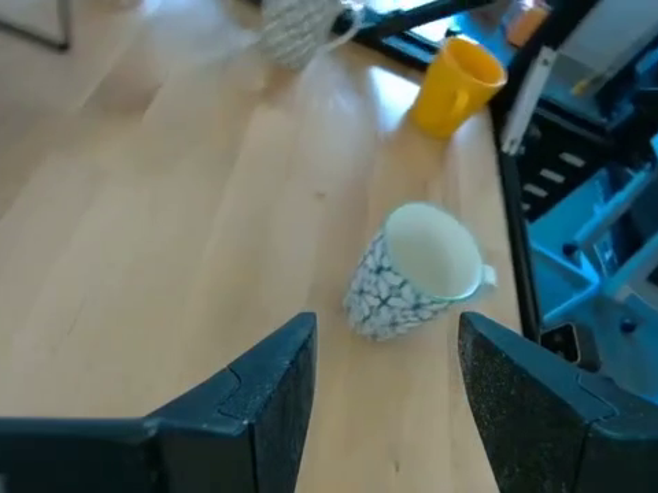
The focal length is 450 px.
**What's the camera depth reading for the spot at pixel (646, 65)?
1: 479.9 cm
2: 275.4 cm**
2

**distance camera the spot at pixel (651, 96)
1: 40.6 cm
2: 66.7 cm**
2

**the depth at the spot at pixel (374, 85)?
1: 193.7 cm
2: 33.6 cm
3: 108.0 cm
4: 60.2 cm**
4

**What's the depth of the spot at pixel (365, 363) in this frame?
1: 7.7 cm
2: 22.1 cm
3: 13.1 cm
4: 37.2 cm**
4

**How far is the spot at pixel (565, 175) from the spot at pixel (374, 85)?
1: 26.6 cm
2: 40.5 cm
3: 61.4 cm
4: 93.3 cm**
2

